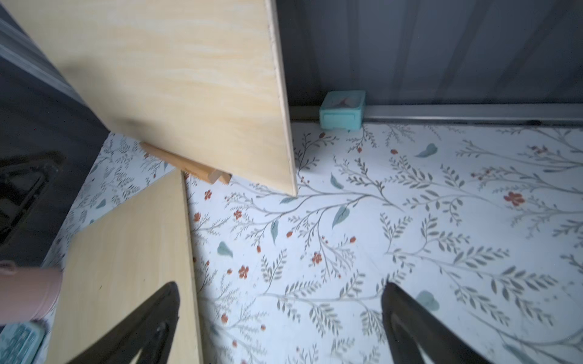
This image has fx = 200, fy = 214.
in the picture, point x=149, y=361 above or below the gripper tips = below
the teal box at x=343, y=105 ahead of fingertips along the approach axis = 24.7cm
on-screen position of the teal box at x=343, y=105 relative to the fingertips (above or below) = above
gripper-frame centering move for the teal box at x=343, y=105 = 8.6cm right / 4.4cm up
